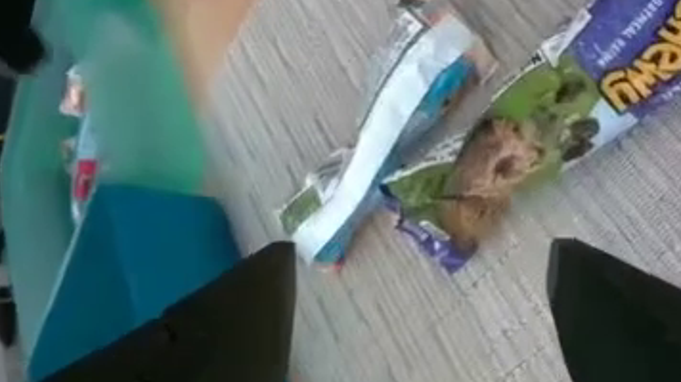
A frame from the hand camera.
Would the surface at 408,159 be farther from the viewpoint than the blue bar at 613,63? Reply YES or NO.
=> YES.
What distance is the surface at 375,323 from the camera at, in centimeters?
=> 26 centimeters.
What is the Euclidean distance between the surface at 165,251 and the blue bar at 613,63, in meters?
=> 0.25 meters.
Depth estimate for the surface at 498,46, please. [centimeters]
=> 21 centimeters.
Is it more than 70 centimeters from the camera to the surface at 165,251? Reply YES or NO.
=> NO.
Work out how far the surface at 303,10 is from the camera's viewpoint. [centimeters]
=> 30 centimeters.
